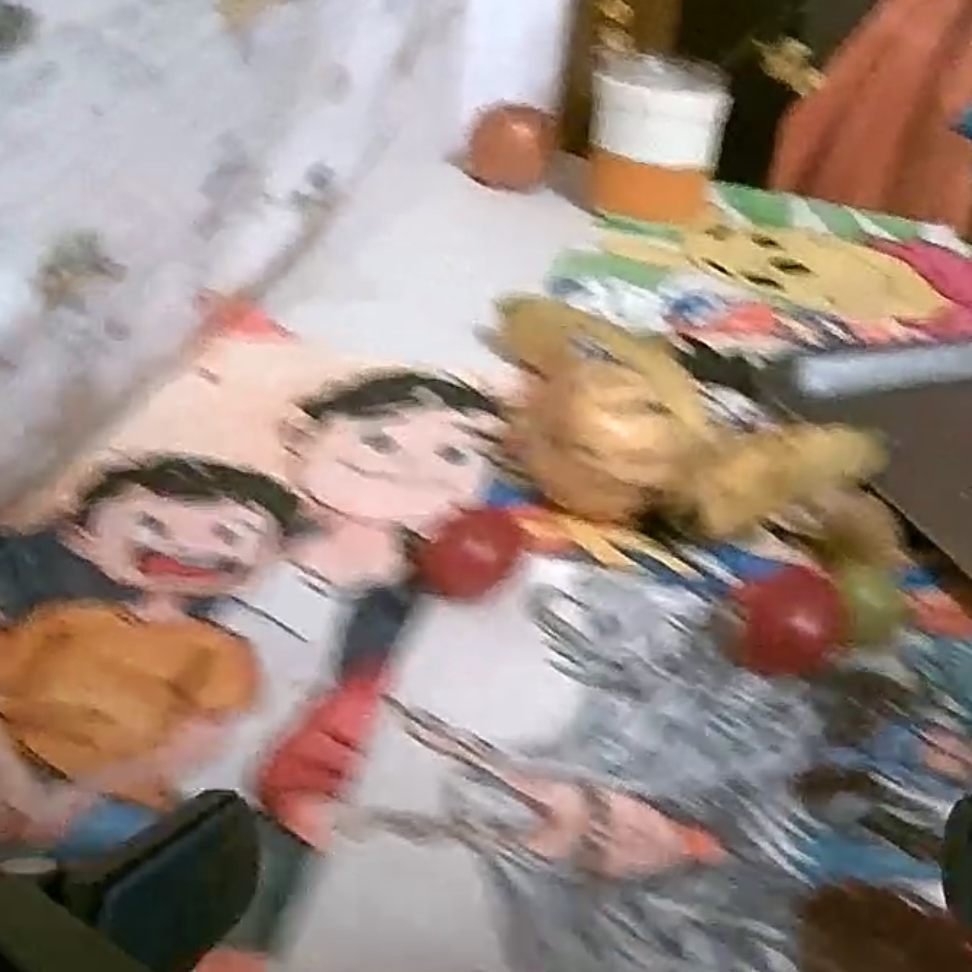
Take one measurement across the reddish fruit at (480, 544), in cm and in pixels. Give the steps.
Real size ≈ 3.2 cm
Endpoints: (434, 592), (511, 514)
Size in the image = sqrt((511 - 434)^2 + (592 - 514)^2) = 110 px
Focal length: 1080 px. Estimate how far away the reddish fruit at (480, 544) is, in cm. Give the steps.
Depth = focal length * real size / size in the image = 1080 * 3.2 / 110 = 31.4 cm
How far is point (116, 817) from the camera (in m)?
0.220
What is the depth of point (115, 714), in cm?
24.7
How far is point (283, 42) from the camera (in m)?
0.358
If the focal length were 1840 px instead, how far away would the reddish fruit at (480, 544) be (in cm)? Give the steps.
Depth = focal length * real size / size in the image = 1840 * 3.2 / 110 = 53.5 cm
